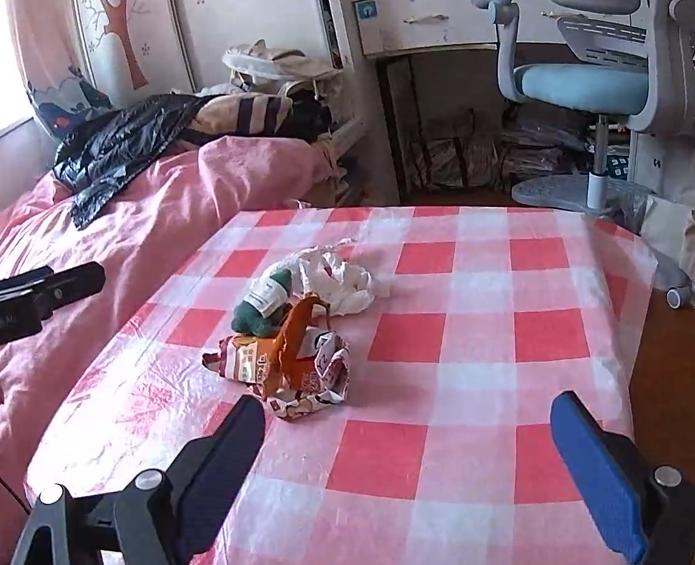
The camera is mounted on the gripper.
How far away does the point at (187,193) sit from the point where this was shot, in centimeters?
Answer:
62.5
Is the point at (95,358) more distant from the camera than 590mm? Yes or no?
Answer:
no
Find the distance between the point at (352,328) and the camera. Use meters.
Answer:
0.331
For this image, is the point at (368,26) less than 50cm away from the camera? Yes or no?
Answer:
no
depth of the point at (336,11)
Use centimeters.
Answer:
92.7
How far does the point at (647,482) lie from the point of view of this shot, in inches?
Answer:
2.2
